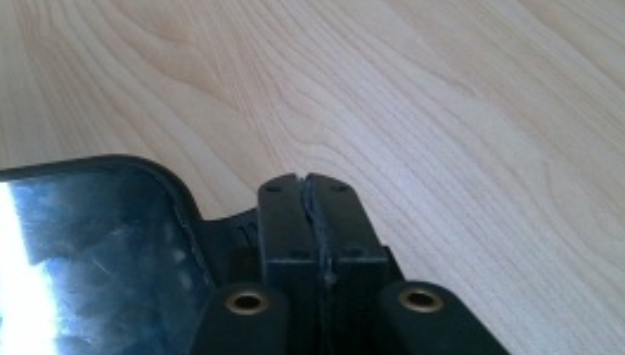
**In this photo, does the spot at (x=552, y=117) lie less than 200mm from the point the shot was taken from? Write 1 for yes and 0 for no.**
0

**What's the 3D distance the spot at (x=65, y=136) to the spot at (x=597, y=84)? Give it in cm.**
25.2cm

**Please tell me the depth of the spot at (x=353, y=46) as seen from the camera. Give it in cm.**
26.6cm

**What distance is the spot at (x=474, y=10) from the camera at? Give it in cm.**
27.2cm

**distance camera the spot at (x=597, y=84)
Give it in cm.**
24.3cm

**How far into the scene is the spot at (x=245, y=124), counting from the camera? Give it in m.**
0.245m

